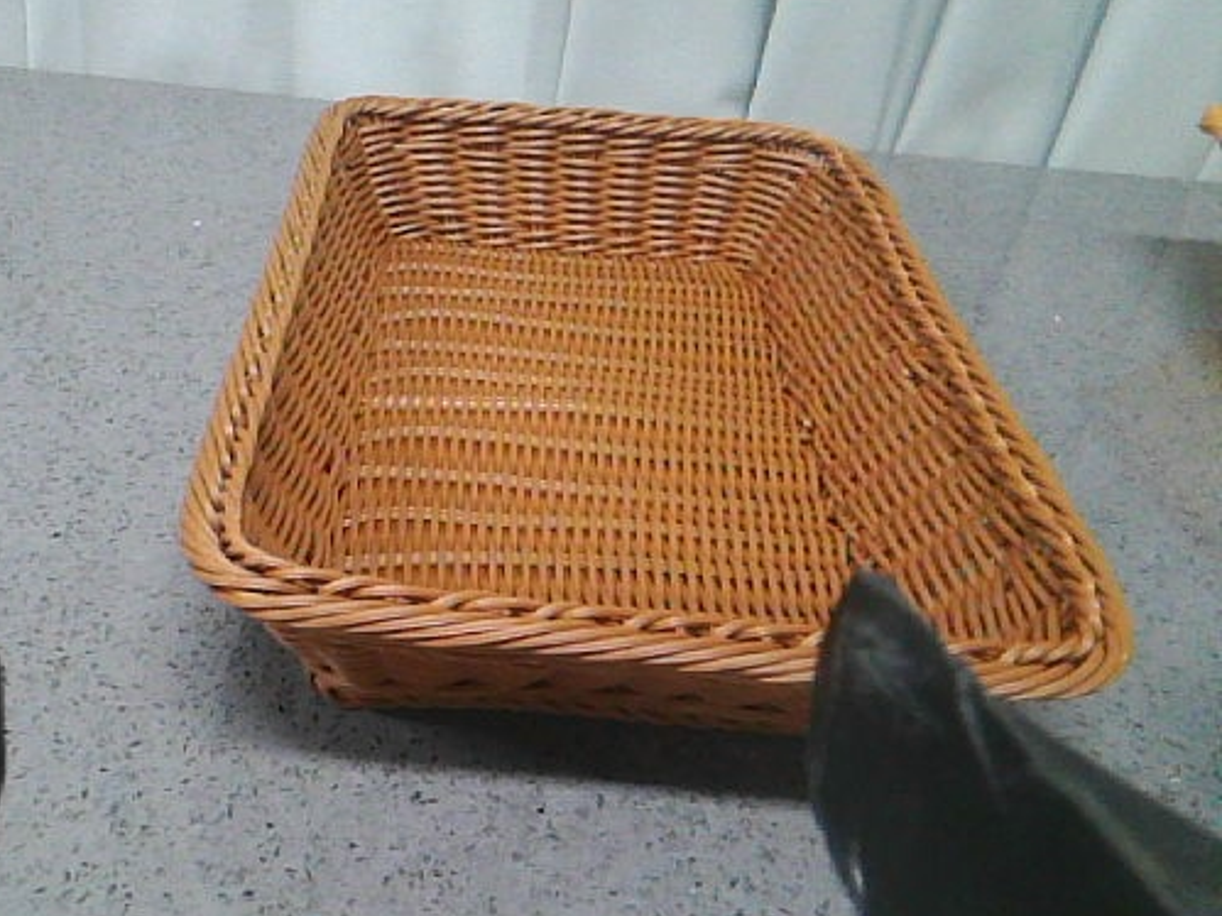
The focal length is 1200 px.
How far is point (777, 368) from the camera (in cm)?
49.2
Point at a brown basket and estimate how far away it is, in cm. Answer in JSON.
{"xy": [588, 390], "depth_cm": 46.7}
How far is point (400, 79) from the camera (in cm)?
73.5
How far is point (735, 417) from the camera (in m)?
0.459
